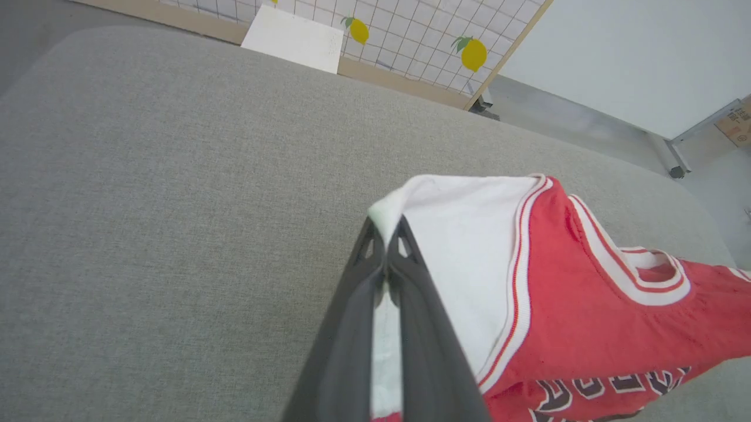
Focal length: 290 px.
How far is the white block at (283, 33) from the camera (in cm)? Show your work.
True span: about 22.0 cm
Edges: (251, 24), (340, 50)
Span in pixels = sqrt((340 - 251)^2 + (50 - 24)^2) = 93 px
Distance = focal length * true span / span in pixels = 290 * 22.0 / 93 = 68.6 cm
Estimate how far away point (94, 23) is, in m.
0.693
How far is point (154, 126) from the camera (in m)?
0.249
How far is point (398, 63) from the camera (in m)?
0.851
